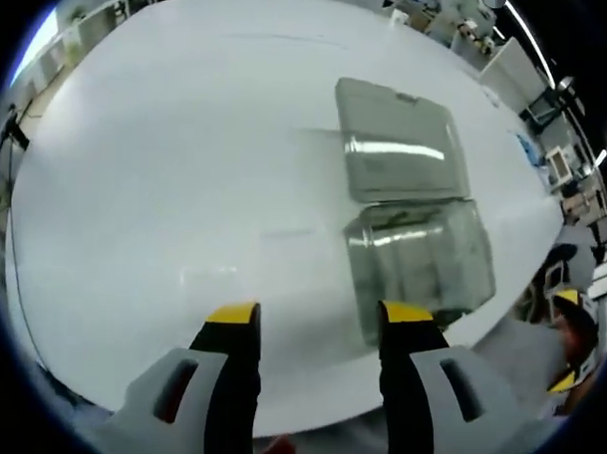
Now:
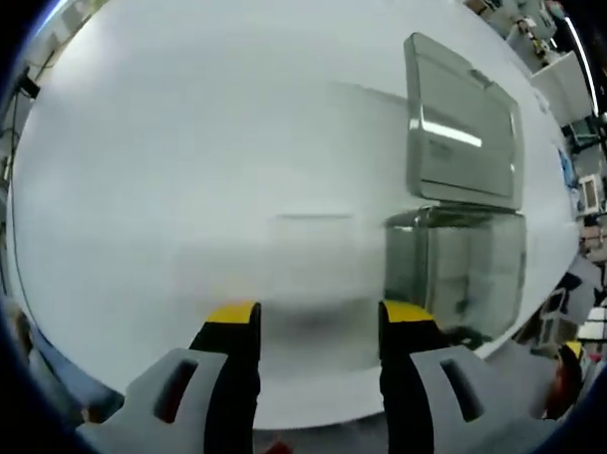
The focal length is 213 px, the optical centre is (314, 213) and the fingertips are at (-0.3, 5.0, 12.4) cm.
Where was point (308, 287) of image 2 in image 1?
[291, 291]
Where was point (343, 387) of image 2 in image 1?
[341, 383]
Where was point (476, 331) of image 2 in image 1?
[456, 307]
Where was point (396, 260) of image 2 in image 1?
[357, 259]
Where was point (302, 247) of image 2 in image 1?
[282, 259]
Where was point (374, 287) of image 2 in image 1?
[345, 284]
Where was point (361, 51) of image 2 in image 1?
[306, 96]
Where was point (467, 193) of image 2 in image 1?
[412, 193]
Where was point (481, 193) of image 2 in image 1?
[426, 191]
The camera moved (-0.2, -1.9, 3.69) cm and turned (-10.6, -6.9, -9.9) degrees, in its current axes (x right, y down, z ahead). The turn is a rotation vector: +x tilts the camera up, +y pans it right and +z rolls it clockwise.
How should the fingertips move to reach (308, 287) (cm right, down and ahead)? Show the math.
Same point in image 1: (291, 291)
Lens distortion: small
Without the rotation = (291, 291) rotated by (10.6, 6.9, 9.9) degrees = (308, 246)
Shift in y = 246 - 287 = -41 px
Pixels from centre = 246 - 213 = 33 px
Depth = (focal length * move down - pixels from centre * move ahead) / shift = (213 * (-1.9) - 33 * 3.69) / (-41) = (-404.7 - 121.77) / (-41) = -526.47 / (-41) = 12.8 cm
Right of the camera: about -0.4 cm
Down from the camera: about 4.7 cm
From the fingertips = (right, down, depth) - fingertips = (-0.4, 4.7, 12.8) - (-0.3, 5.0, 12.4) = (-0.1, -0.3, 0.4) cm
Between the fingers? yes
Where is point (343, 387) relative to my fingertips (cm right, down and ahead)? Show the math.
Same point in image 1: (341, 383)
Lens distortion: too large to triangulate
Estimated depth: about 13.0 cm
Right of the camera: about 2.4 cm
Down from the camera: about 14.4 cm
From the fingertips = (right, down, depth) - fingertips = (2.4, 14.4, 13.0) - (-0.3, 5.0, 12.4) = (2.7, 9.4, 0.6) cm
Between the fingers? no
